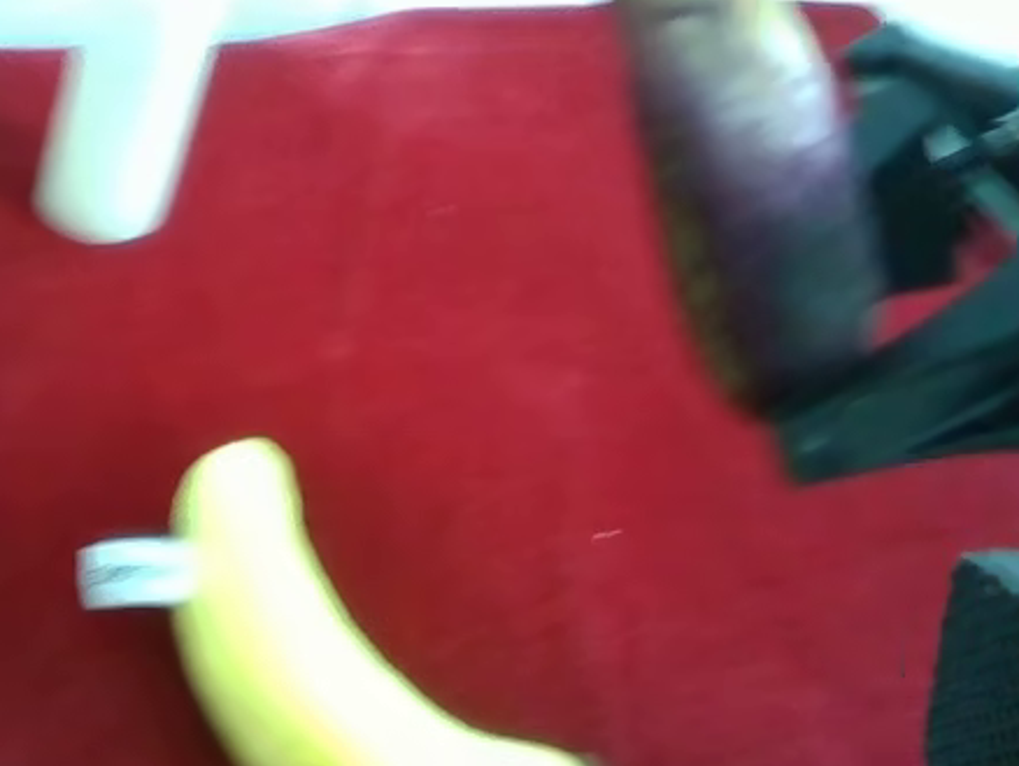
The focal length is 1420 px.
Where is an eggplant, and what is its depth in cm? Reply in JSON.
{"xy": [736, 98], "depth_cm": 29.7}
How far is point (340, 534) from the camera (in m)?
0.526
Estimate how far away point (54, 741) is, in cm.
43.5
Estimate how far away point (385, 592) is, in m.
0.516
